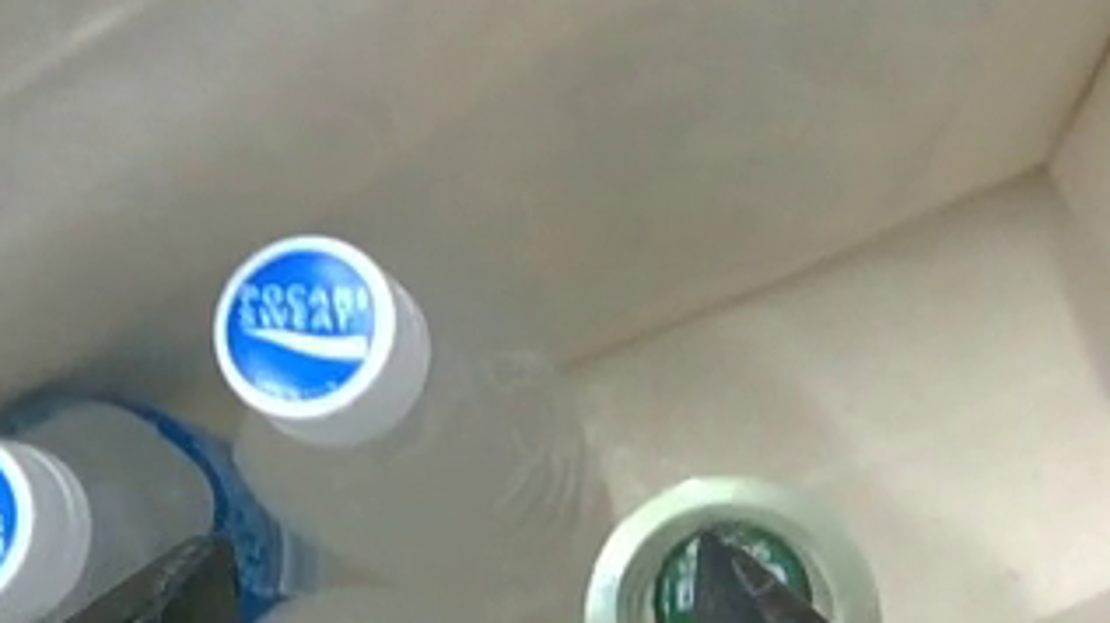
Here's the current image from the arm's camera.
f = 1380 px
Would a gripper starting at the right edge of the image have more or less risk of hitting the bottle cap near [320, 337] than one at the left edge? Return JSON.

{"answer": "less"}

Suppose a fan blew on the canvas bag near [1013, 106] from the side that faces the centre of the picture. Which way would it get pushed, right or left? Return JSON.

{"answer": "right"}

